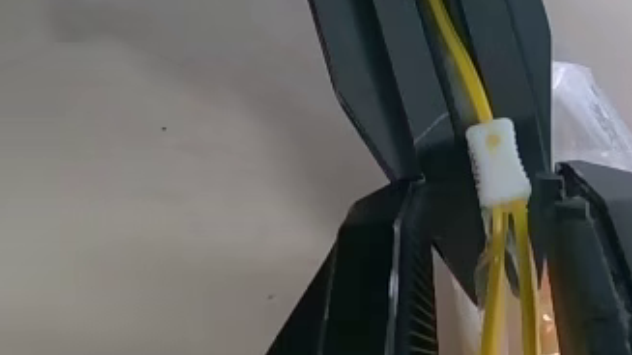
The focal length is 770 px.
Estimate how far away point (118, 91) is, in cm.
13.8
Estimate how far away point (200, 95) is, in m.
0.148
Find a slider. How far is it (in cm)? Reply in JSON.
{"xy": [493, 159], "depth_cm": 9.8}
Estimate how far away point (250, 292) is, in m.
0.138
